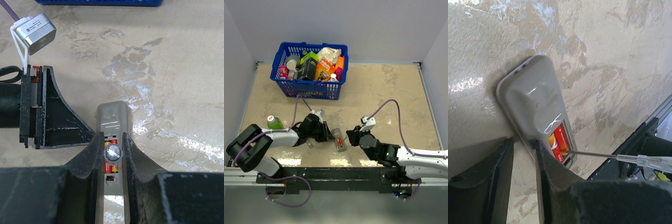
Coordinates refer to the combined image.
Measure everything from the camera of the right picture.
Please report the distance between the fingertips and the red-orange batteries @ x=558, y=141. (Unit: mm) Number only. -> 37
